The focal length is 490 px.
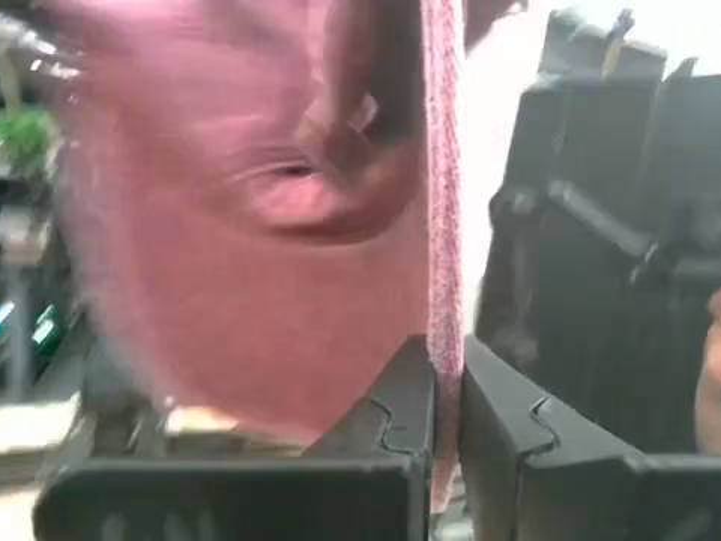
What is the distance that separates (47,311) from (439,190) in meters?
2.639

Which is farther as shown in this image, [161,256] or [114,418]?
[114,418]

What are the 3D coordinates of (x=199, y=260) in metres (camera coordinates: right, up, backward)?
(-0.059, 0.004, -0.185)

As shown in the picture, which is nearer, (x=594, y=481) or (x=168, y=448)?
(x=594, y=481)

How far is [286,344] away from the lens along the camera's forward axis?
17.7cm

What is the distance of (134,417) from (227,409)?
56.8cm

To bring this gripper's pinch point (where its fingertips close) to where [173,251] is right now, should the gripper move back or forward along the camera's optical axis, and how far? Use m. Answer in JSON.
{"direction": "forward", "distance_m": 0.079}

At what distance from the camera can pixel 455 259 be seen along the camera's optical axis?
0.089 meters

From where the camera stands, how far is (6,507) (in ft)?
1.959

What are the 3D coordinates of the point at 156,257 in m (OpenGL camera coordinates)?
(-0.076, 0.005, -0.188)

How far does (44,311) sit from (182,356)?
244.8 cm

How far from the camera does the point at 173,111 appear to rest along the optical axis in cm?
18.3

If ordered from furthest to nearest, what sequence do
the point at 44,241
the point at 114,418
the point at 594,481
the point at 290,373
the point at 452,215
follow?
the point at 44,241, the point at 114,418, the point at 290,373, the point at 452,215, the point at 594,481

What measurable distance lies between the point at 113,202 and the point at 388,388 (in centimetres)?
15.3

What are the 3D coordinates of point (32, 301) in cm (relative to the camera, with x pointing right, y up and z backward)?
(-121.9, -11.5, -189.7)

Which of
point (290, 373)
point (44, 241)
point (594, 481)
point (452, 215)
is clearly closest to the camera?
point (594, 481)

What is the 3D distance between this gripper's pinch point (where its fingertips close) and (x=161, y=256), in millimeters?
125

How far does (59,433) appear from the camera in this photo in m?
0.717

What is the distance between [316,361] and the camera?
0.568 feet

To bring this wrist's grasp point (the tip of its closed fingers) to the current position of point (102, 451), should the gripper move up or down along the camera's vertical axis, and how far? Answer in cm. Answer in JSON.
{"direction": "down", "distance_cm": 21.7}

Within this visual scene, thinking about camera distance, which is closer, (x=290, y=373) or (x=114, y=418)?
(x=290, y=373)

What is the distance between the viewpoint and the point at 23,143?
5.930ft

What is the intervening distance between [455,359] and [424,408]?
0.020 metres

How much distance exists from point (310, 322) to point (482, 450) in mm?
107

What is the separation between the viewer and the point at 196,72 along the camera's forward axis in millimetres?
182

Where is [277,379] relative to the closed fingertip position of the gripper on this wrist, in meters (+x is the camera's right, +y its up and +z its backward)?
(-0.048, -0.019, -0.068)

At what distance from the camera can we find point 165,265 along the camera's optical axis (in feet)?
0.616
